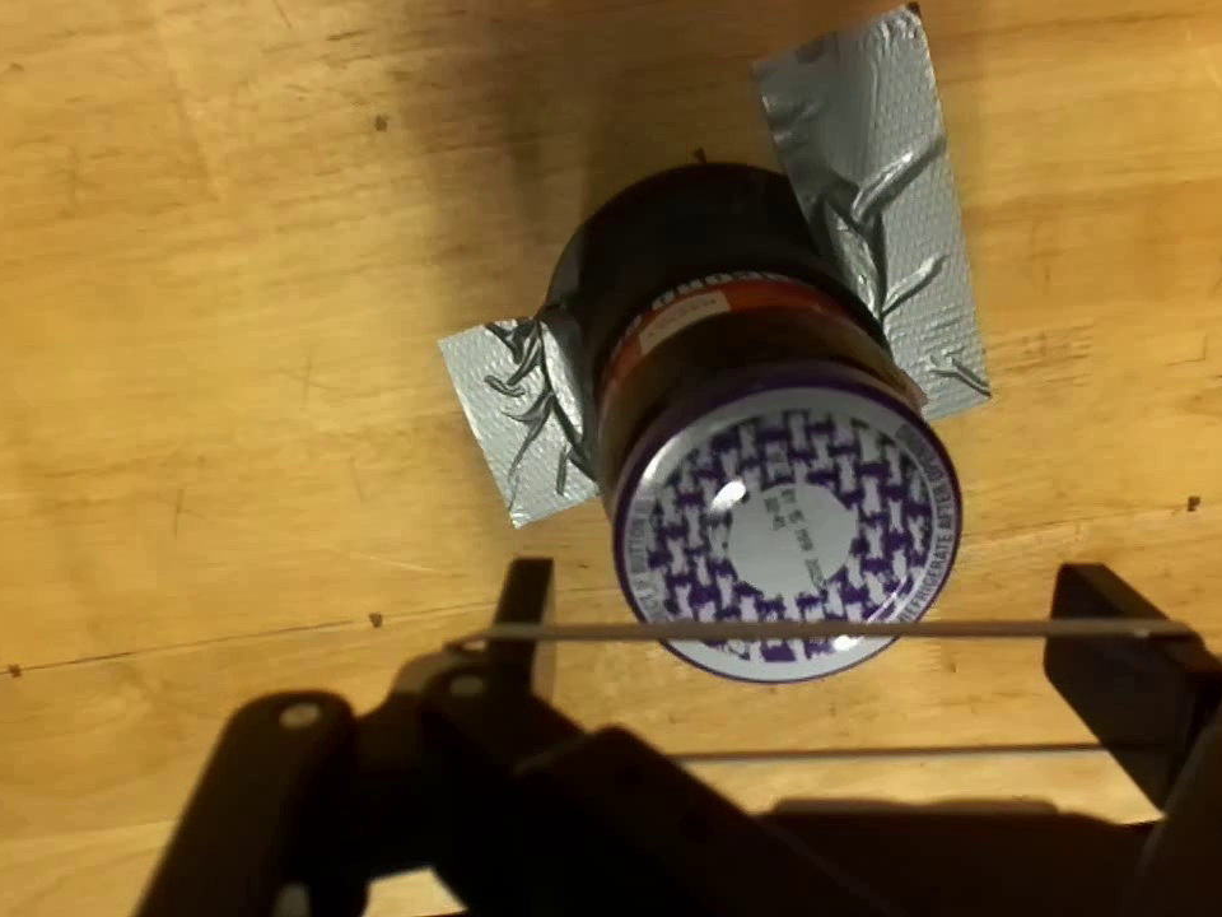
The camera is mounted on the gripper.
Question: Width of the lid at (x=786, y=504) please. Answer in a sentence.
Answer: I'd estimate 2.3 in.

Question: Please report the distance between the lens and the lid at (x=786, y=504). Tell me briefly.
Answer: About 6.3 in from the camera.

